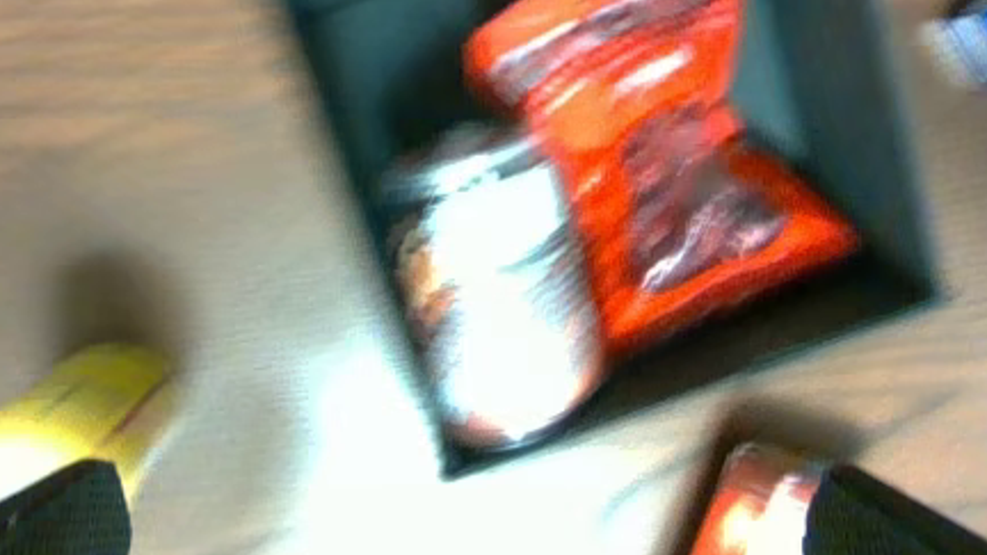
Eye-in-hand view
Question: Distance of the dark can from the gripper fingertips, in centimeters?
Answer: 16.2 cm.

